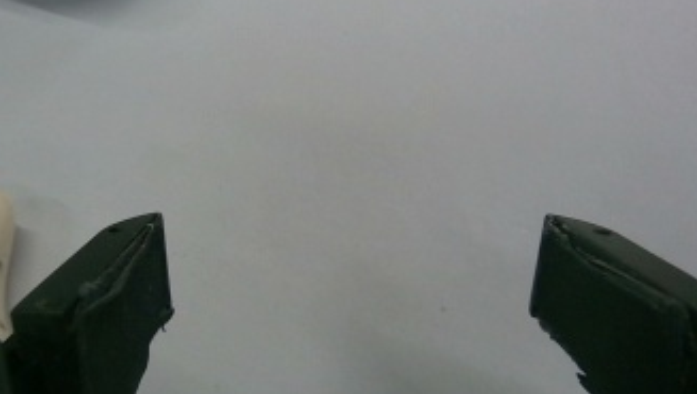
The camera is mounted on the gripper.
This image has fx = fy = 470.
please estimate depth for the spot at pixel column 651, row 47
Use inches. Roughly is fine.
9
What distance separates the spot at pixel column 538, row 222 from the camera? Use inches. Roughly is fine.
7
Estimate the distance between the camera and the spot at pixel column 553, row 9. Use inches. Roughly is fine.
10
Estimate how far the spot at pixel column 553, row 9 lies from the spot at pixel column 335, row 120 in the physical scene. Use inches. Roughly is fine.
5
